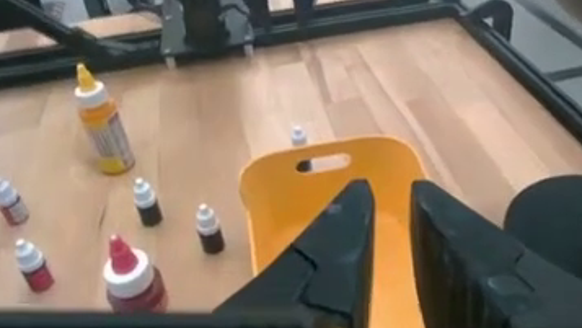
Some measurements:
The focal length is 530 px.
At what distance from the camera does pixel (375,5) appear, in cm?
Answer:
Approx. 78.8 cm.
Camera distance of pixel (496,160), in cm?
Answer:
Approx. 52.0 cm.
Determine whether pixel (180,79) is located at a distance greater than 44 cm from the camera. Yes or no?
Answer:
Yes.
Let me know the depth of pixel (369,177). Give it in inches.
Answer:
Approx. 18.0 in.
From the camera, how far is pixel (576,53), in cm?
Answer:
Approx. 227.6 cm.
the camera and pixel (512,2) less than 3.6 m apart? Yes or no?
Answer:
Yes.
